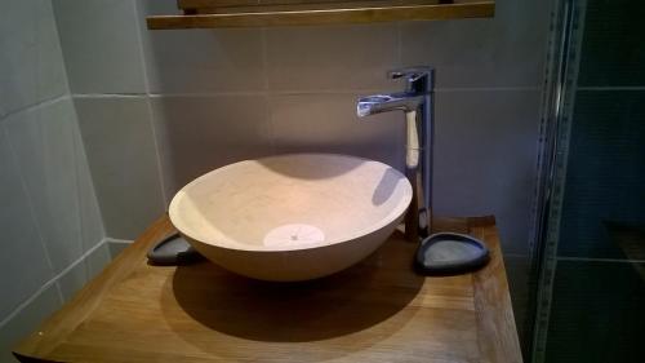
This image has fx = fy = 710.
<question>Depth estimate for the tall chrome faucet, please. (in feet) Return JSON.</question>
<answer>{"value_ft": 3.9}</answer>
<question>camera to the vessel sink bowl distance pls
(in feet) Return JSON.</question>
<answer>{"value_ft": 4.2}</answer>
<question>depth of the black soap dish located at (450, 255)
(in feet) Return JSON.</question>
<answer>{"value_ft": 3.8}</answer>
<question>Which has the larger distance to the camera, the surface at (355, 38) or the wooden countertop? Return JSON.</question>
<answer>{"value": "surface at (355, 38)"}</answer>
<question>What's the range from the camera to the surface at (70, 3)? (in feet) Return JSON.</question>
<answer>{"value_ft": 4.4}</answer>
<question>What's the depth of the surface at (552, 158) in this frame? (in feet) Return JSON.</question>
<answer>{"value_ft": 4.2}</answer>
